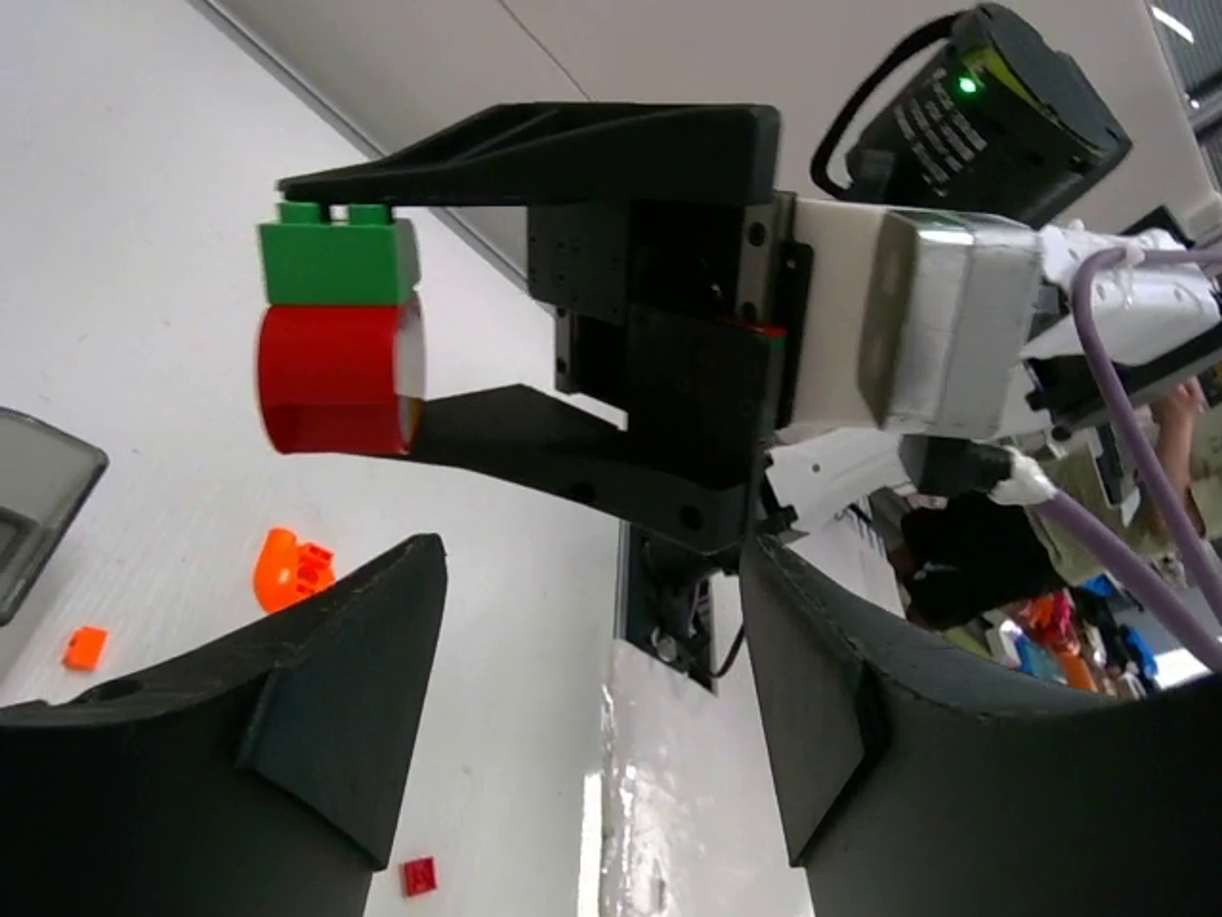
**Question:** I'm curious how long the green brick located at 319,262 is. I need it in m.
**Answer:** 0.036 metres

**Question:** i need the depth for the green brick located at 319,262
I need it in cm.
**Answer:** 17.8 centimetres

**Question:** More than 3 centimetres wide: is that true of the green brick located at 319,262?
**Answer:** nope

